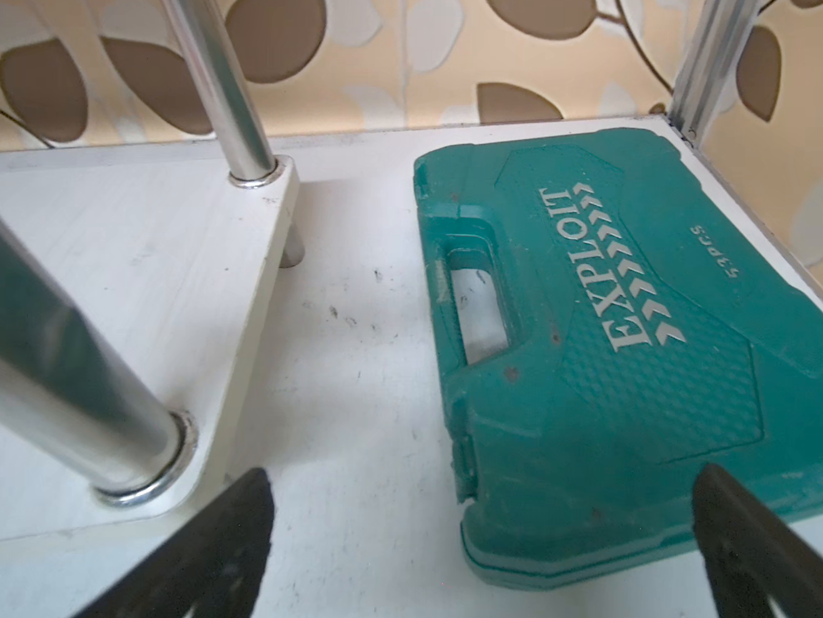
<question>How far is it from the fingertips to the green tool case located at [644, 308]? A rough figure will do.</question>
<answer>Something like 13cm.</answer>
